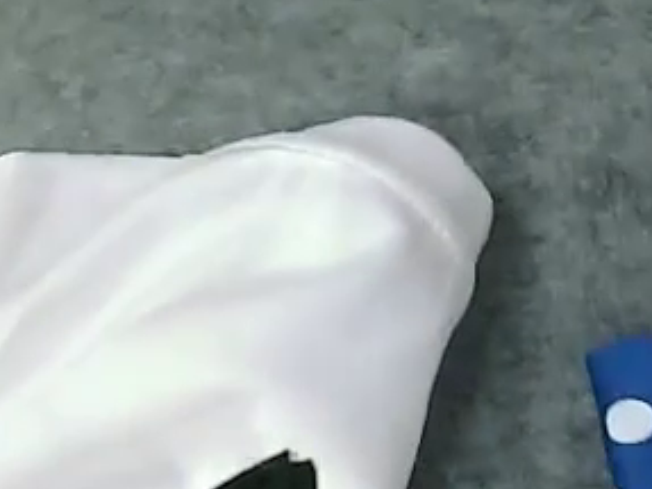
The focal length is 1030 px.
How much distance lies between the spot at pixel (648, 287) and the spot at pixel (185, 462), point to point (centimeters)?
11.7cm
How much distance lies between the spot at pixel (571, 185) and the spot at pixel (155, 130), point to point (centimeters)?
11.0cm
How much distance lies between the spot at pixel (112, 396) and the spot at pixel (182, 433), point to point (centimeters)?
2.0cm
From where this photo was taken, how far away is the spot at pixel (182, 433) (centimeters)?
22.9cm
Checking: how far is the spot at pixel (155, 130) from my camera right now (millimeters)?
279mm
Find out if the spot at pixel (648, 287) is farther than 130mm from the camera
yes
